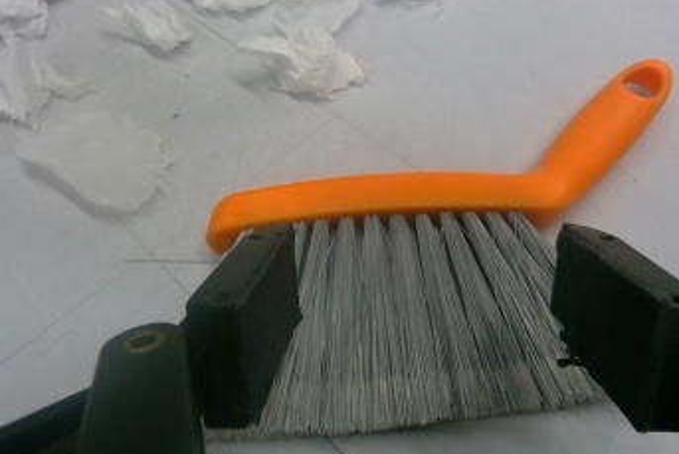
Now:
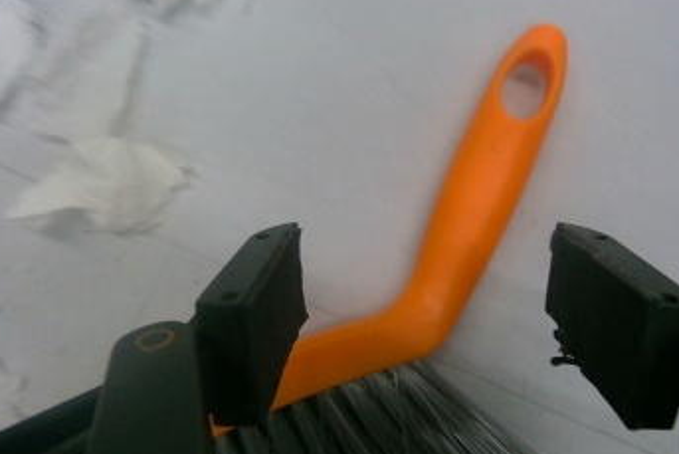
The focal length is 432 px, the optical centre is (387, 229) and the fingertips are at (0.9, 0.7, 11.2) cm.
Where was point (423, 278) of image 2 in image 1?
[552, 167]
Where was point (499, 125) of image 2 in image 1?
[621, 93]
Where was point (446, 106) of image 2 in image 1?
[573, 94]
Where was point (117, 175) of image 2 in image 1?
[326, 49]
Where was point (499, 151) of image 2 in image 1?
[620, 107]
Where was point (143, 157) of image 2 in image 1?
[341, 56]
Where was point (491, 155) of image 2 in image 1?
[613, 108]
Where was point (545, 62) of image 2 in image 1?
[656, 76]
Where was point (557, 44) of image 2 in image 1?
[665, 69]
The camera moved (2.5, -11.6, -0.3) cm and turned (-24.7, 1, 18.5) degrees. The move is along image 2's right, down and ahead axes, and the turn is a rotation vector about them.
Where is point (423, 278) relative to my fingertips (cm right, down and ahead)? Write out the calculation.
Match in image 1: (552, 167)
Lens distortion: small
Without the rotation = (552, 167) rotated by (24.7, -1, -18.5) degrees = (509, -109)
Disparity in y = -109 − 278 = -387 px
Pixels from centre = -109 − 229 = -338 px
Depth = (focal length × move down − pixels from centre × move ahead) / disparity = (432 × (-11.6) − (-338) × (-0.3)) / (-387) = (-5011.2 − 101.4) / (-387) = -5112.6 / (-387) = 13.2 cm
Right of the camera = (x − centre x) × depth / focal length = (423 − 387) × 13.2 / 432 = 1.1 cm
Down from the camera = (y − centre y) × depth / focal length = (278 − 229) × 13.2 / 432 = 1.5 cm
Offset = (right, down, depth) − fingertips = (1.1, 1.5, 13.2) − (0.9, 0.7, 11.2) = (0.2, 0.8, 2.0) cm
Between the fingers? no
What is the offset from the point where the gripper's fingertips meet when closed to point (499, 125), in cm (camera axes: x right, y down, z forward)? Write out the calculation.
Match in image 1: (621, 93)
Lens distortion: small
Without the rotation = (621, 93) rotated by (24.7, -1, -18.5) degrees = (579, -258)
Disparity in y = -258 − 125 = -383 px
Pixels from centre = -258 − 229 = -487 px
Depth = (focal length × move down − pixels from centre × move ahead) / disparity = (432 × (-11.6) − (-487) × (-0.3)) / (-383) = (-5011.2 − 146.1) / (-383) = -5157.3 / (-383) = 13.5 cm
Right of the camera = (x − centre x) × depth / focal length = (499 − 387) × 13.5 / 432 = 3.5 cm
Down from the camera = (y − centre y) × depth / focal length = (125 − 229) × 13.5 / 432 = -3.2 cm
Offset = (right, down, depth) − fingertips = (3.5, -3.2, 13.5) − (0.9, 0.7, 11.2) = (2.6, -3.9, 2.3) cm
Between the fingers? no
